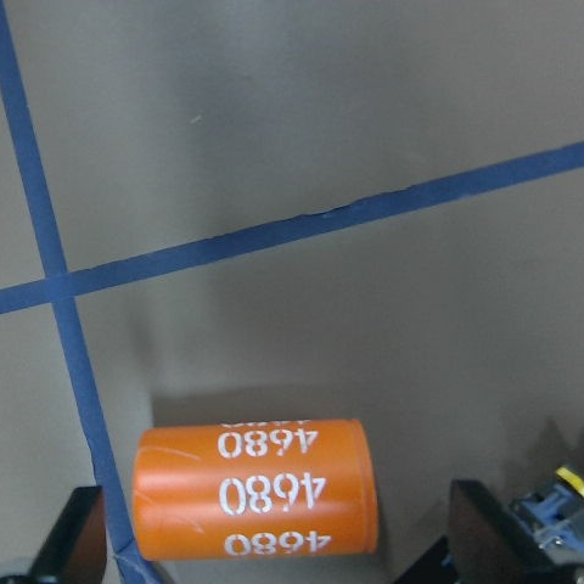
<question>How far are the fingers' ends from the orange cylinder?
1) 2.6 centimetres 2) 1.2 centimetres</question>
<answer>1) 2.6 centimetres</answer>
